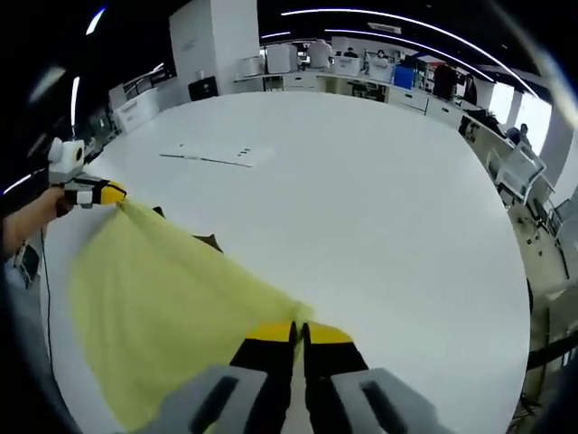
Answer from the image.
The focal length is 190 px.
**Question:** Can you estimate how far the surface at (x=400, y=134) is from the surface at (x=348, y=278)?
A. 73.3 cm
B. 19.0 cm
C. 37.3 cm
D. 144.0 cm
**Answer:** C

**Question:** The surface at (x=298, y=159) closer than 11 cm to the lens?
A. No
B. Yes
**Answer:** A

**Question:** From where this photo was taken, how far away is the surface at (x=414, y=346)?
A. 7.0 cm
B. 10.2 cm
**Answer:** B

